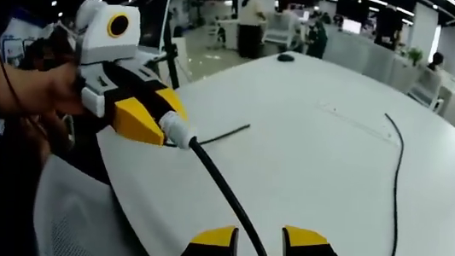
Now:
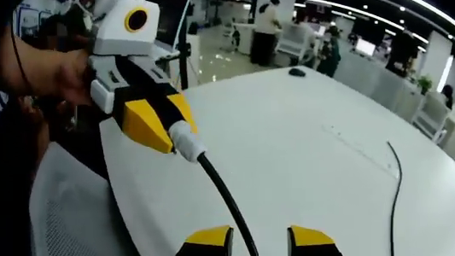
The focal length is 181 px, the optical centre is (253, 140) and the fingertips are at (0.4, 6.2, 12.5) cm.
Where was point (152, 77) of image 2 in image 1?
[139, 76]
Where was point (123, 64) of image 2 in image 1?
[110, 69]
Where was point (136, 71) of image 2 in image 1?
[123, 73]
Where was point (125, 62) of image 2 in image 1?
[112, 67]
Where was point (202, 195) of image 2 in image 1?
[203, 186]
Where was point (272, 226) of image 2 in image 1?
[272, 212]
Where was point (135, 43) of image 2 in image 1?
[119, 47]
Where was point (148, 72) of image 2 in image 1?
[135, 72]
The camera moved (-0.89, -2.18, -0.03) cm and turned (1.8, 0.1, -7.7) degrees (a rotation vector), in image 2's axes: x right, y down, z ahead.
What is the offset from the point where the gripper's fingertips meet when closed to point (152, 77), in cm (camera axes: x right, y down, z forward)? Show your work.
Match in image 1: (139, 76)
Lens distortion: too large to triangulate
Depth ≈ 14.3 cm
Right of the camera ≈ -9.4 cm
Down from the camera ≈ -5.9 cm
From the fingertips = (right, down, depth) − fingertips = (-9.4, -5.9, 14.3) − (0.4, 6.2, 12.5) = (-9.8, -12.1, 1.8) cm
Would the fingertips close on that exact spot? no
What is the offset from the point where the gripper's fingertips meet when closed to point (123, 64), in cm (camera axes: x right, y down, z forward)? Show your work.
Match in image 1: (110, 69)
Lens distortion: too large to triangulate
Depth ≈ 13.6 cm
Right of the camera ≈ -13.1 cm
Down from the camera ≈ -7.7 cm
From the fingertips = (right, down, depth) − fingertips = (-13.1, -7.7, 13.6) − (0.4, 6.2, 12.5) = (-13.5, -13.9, 1.1) cm
Would the fingertips close on that exact spot? no
